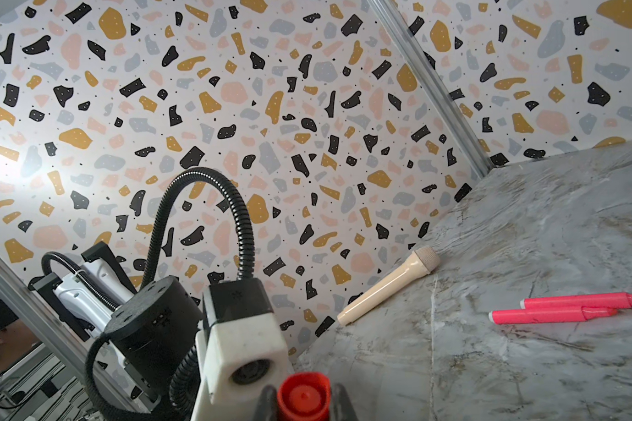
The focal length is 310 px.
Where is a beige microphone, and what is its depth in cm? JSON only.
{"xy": [424, 260], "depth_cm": 57.7}
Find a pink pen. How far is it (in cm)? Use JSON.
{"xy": [567, 314], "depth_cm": 33.3}
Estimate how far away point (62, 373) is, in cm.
72.6
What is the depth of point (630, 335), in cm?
28.8
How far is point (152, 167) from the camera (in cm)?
69.8
